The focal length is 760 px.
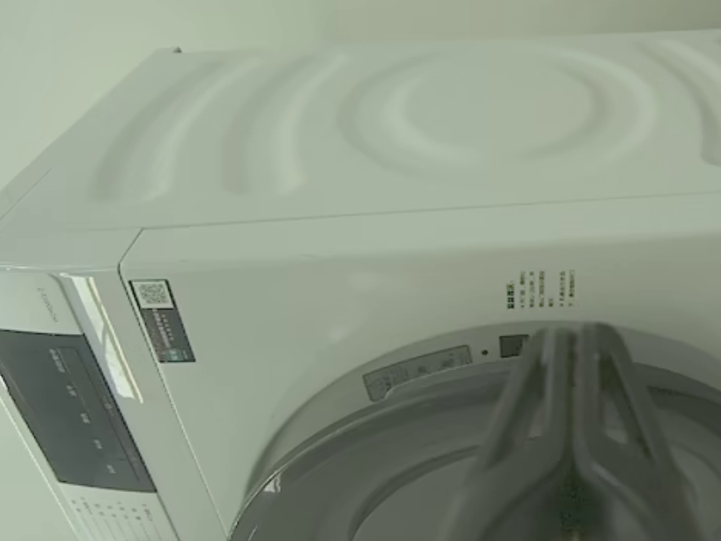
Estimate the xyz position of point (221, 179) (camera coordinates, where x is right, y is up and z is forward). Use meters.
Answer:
(-0.084, 0.058, 0.530)

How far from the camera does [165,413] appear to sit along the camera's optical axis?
1.843ft

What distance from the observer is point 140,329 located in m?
0.523

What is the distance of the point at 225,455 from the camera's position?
0.563 m

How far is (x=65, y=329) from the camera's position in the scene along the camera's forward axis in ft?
1.762

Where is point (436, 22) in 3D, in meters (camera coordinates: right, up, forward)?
(0.095, 0.313, 0.976)

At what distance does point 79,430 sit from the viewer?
59.3cm

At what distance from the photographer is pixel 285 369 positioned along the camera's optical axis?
0.507m

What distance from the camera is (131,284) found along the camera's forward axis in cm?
50.1

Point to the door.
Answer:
(322, 500)

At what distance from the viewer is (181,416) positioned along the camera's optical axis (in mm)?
560
